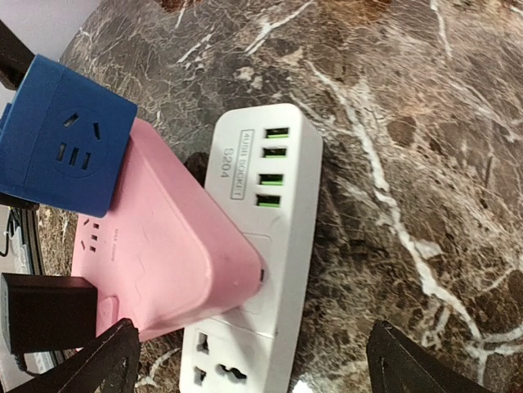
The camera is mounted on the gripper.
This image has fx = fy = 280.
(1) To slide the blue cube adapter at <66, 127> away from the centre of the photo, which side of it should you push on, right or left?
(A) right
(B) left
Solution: (A) right
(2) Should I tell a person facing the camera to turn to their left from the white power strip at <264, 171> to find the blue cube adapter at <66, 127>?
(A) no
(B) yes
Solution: (A) no
